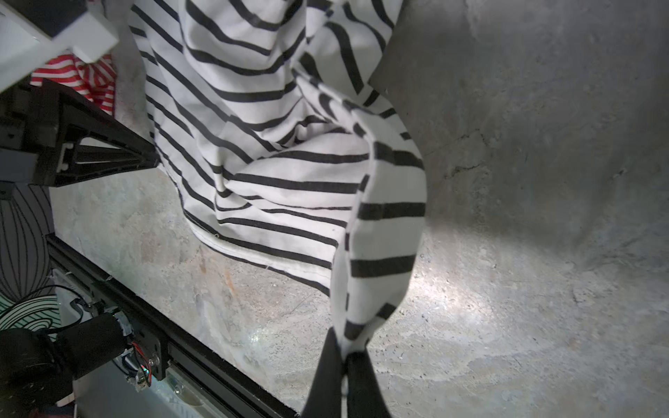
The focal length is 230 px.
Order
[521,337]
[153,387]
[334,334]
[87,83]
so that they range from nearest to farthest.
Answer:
1. [334,334]
2. [521,337]
3. [87,83]
4. [153,387]

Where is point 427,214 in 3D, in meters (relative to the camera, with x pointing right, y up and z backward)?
(0.054, -0.005, -0.151)

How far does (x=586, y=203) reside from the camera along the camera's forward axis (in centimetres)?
11.7

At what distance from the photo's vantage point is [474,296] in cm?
14.6

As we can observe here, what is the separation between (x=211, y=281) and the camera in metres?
0.262

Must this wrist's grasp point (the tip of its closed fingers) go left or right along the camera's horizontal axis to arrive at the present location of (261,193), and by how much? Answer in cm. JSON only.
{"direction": "left", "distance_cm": 5.3}

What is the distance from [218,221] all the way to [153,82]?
167 mm

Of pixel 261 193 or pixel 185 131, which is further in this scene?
pixel 185 131

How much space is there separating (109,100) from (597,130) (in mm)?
450

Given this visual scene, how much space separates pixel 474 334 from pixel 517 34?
0.161 meters

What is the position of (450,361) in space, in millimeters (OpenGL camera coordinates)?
(72, -99, -159)

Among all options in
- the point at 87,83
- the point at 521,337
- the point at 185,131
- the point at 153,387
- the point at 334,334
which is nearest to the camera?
the point at 334,334

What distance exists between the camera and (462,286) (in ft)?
0.486

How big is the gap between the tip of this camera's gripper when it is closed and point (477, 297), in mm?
98

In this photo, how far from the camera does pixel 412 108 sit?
145 mm

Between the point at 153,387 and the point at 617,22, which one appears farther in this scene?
the point at 153,387

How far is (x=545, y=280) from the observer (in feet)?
0.424

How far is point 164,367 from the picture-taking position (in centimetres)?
32.2

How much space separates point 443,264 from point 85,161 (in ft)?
1.047

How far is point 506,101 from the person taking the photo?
0.125 m

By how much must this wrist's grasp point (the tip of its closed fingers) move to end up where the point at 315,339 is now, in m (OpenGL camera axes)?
(-0.024, -0.060, -0.114)

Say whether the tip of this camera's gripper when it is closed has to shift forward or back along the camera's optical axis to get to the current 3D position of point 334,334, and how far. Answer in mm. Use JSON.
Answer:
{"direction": "back", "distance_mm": 18}

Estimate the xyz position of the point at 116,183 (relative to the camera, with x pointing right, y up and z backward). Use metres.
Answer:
(-0.311, 0.029, -0.321)

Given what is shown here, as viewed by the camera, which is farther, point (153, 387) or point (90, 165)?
point (153, 387)

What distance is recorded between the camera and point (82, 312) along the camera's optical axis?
0.402 m

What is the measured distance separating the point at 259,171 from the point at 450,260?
0.442ft
